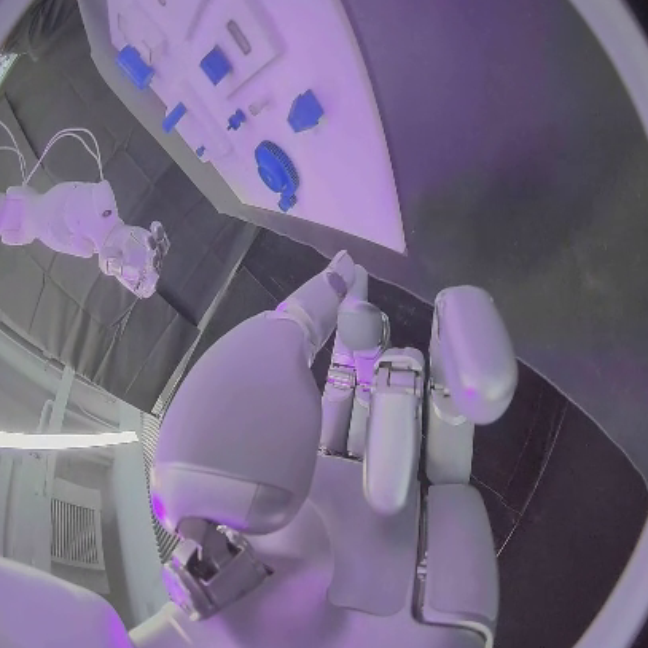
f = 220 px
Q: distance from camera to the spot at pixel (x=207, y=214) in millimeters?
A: 1084 millimeters
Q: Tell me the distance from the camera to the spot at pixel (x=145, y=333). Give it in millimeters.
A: 1105 millimeters
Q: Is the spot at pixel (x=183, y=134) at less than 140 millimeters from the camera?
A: no
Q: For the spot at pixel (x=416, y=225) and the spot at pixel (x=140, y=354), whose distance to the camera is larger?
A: the spot at pixel (x=140, y=354)
